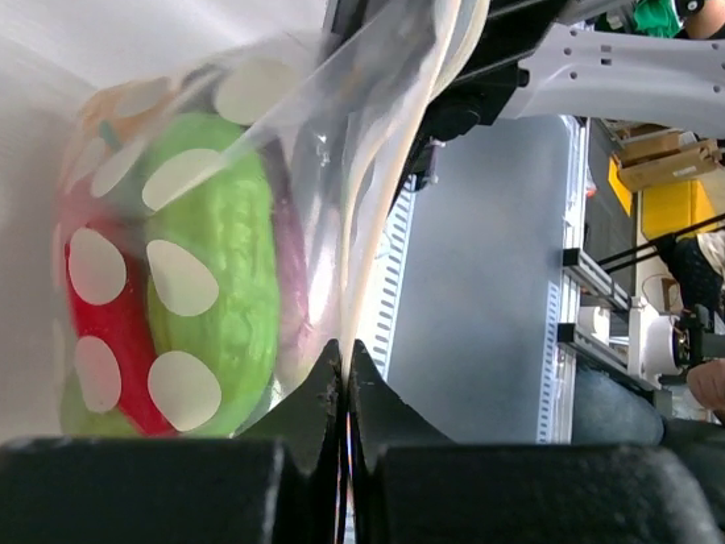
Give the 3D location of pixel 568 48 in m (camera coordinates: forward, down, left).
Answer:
(0.387, -0.165, -0.152)

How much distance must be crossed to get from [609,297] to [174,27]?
0.813 meters

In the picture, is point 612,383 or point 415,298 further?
point 612,383

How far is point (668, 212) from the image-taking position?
369.3 centimetres

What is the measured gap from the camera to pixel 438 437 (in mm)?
81

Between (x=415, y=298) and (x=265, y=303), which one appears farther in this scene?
(x=415, y=298)

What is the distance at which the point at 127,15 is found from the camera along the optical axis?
32.5cm

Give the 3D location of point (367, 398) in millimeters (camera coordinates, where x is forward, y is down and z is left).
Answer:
(100, 25, -1)

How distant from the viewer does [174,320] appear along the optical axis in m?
0.173

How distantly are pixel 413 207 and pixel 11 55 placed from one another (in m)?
0.356

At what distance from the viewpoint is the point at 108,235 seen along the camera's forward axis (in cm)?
18.1

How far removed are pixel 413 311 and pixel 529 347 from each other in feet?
0.854

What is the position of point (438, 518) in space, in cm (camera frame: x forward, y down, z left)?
(3.2, 1.5, -0.5)

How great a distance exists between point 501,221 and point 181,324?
557 mm

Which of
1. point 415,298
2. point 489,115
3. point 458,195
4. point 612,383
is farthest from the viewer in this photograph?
point 612,383

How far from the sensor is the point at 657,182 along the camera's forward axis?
3.770m

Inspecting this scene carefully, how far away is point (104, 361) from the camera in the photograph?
0.596 feet

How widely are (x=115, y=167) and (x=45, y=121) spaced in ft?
0.462

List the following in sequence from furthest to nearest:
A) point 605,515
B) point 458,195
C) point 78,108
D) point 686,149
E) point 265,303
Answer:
point 686,149, point 458,195, point 78,108, point 265,303, point 605,515

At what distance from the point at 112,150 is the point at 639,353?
96.7 cm

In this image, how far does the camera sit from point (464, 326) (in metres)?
0.585

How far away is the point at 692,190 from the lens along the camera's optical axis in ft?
11.984

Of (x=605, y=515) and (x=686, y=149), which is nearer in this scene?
(x=605, y=515)
